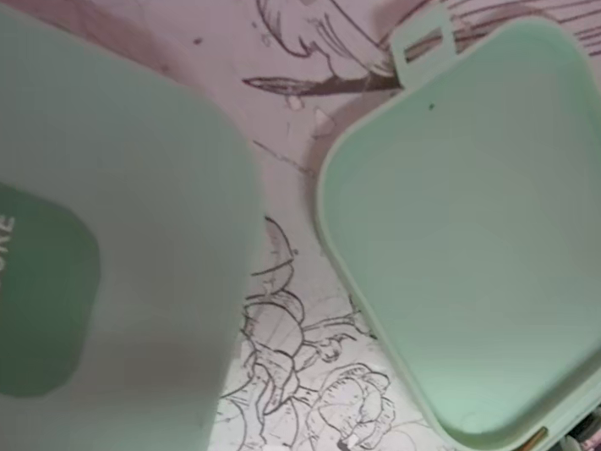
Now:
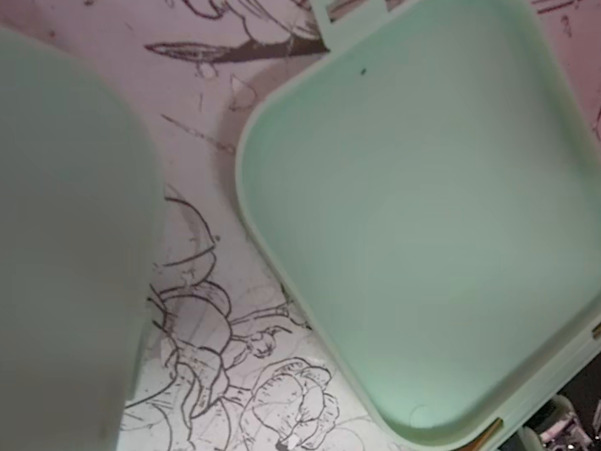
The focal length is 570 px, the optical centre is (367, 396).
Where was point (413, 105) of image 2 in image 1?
[474, 137]
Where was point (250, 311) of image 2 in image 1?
[321, 319]
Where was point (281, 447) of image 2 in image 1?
[342, 445]
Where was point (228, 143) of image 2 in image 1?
[310, 167]
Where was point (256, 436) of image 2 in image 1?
[320, 434]
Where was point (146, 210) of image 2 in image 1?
[249, 226]
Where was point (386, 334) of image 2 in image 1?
[441, 345]
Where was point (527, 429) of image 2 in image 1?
[570, 438]
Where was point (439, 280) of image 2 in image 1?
[491, 297]
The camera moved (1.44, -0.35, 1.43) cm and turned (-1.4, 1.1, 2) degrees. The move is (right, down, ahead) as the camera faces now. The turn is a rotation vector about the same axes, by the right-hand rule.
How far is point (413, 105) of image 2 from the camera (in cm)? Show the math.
Same point in image 1: (474, 137)
Lens distortion: small, but non-square pixels can throw off triangulation
Estimated depth ≈ 16.8 cm
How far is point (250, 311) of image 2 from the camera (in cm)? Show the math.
Same point in image 1: (321, 319)
Lens distortion: small
Without the rotation = (321, 319) rotated by (1.4, -1.1, -2) degrees = (307, 306)
Parallax in x = 307 - 250 = 57 px
Pixels from centre = 307 - 367 = -60 px
Depth = (focal length × move right - pixels from centre × move ahead) / parallax = (570 × 1.44 - (-60) × 1.43) / 57 = (820.8 - (-85.8)) / 57 = 906.6 / 57 = 15.9 cm
